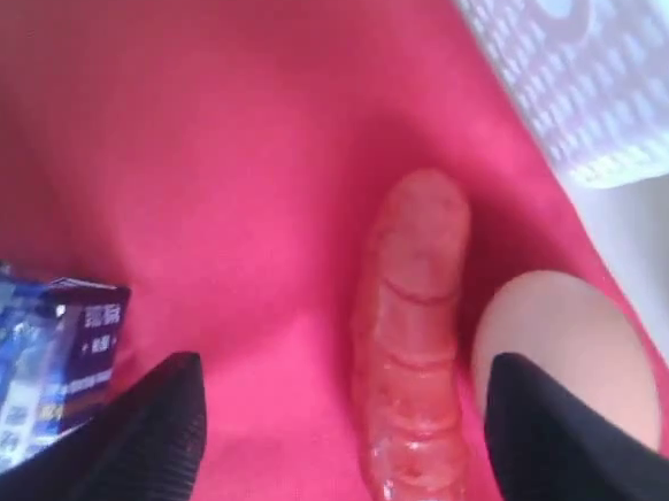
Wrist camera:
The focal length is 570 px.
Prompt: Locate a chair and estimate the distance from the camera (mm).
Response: chair not found

Prompt: Would the sausage at x=415, y=351 be more than 200 millimetres from the camera in this shot? Reply YES or NO.
Response: NO

Prompt: Give the pixel coordinates of an egg.
Response: x=566, y=351

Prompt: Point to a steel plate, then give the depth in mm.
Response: not found

